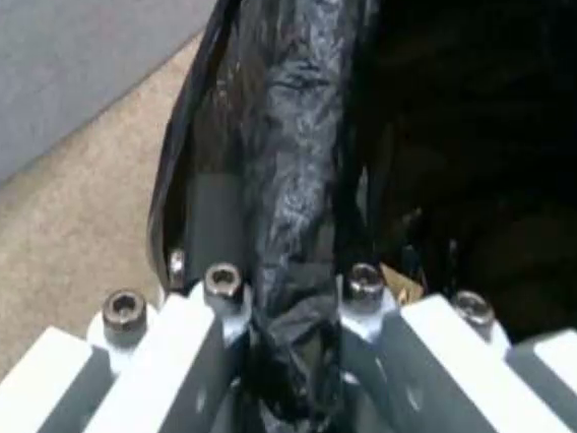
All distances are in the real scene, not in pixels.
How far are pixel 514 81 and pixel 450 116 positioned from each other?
2.8 centimetres

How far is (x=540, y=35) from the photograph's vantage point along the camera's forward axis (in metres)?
0.218

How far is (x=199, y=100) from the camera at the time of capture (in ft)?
0.459

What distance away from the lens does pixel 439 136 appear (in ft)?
0.823

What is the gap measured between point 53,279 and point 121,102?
181 millimetres

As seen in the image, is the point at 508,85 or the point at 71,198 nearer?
the point at 508,85

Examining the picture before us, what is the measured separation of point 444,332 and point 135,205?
1.516 feet

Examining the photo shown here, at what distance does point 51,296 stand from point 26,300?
0.023m

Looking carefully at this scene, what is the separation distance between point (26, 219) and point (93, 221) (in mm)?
67

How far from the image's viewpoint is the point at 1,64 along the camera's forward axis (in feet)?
1.303

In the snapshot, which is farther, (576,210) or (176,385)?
(576,210)

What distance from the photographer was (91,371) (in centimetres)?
8.1

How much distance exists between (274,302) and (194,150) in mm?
56

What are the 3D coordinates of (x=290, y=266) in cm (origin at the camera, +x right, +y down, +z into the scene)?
(0.0, 0.7, 9.7)

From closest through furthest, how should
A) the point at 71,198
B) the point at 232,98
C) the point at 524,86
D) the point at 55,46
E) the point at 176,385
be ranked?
the point at 176,385 < the point at 232,98 < the point at 524,86 < the point at 55,46 < the point at 71,198

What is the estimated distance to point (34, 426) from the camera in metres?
0.068

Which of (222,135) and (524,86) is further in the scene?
(524,86)

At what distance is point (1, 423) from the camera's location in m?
0.067

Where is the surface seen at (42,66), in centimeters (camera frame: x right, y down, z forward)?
(-23.2, -10.6, 43.5)

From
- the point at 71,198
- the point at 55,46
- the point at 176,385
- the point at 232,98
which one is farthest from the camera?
the point at 71,198

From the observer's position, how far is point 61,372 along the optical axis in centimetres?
7.6

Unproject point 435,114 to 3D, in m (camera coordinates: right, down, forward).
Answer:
(0.068, -0.036, 0.243)

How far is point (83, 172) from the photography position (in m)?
0.510
